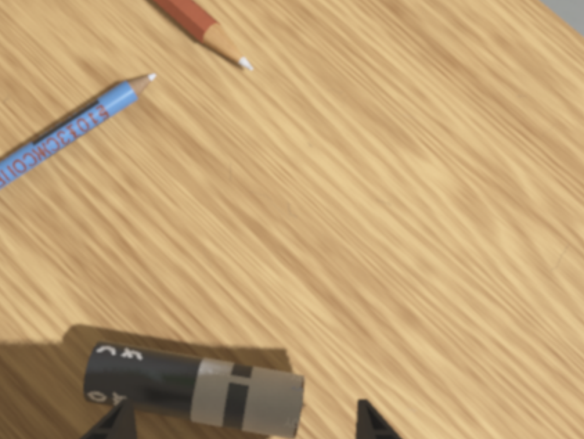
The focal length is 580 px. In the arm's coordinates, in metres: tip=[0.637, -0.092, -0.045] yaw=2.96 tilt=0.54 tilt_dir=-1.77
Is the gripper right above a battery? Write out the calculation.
Battery: at (195, 388)
Where the gripper would land: (246, 419)
Offset right in the image ≈ -0.016 m
Offset up in the image ≈ 0.010 m
Image right, in the arm's axes = (cos(yaw), sin(yaw)) = (cos(2.96), sin(2.96)) = (-0.984, 0.181)
Image up, in the arm's axes = (-sin(yaw), cos(yaw)) = (-0.181, -0.984)
Move = offset right × image right + offset up × image up = -0.016 × (-0.984, 0.181) + 0.010 × (-0.181, -0.984) = (0.014, -0.013) m
New position = tip + move = (0.637, -0.092) + (0.014, -0.013) = (0.651, -0.105) m
Distance to move = √(0.014² + (-0.013)²) = 0.019 m
Lined up (within 0.02 m)? 0.019 < 0.02, so yes
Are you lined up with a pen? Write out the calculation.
Pen: at (32, 154)
Where the gripper would land: (246, 419)
Offset right in the image ≈ -0.078 m
Offset up in the image ≈ 0.092 m
Image right, in the arm's axes = (cos(yaw), sin(yaw)) = (cos(2.96), sin(2.96)) = (-0.984, 0.181)
Image up, in the arm's axes = (-sin(yaw), cos(yaw)) = (-0.181, -0.984)
Move = offset right × image right + offset up × image up = -0.078 × (-0.984, 0.181) + 0.092 × (-0.181, -0.984) = (0.060, -0.105) m
New position = tip + move = (0.637, -0.092) + (0.060, -0.105) = (0.697, -0.197) m
Distance to move = √(0.060² + (-0.105)²) = 0.121 m
Lined up (within 0.02 m)? 0.121 ≥ 0.02, so no
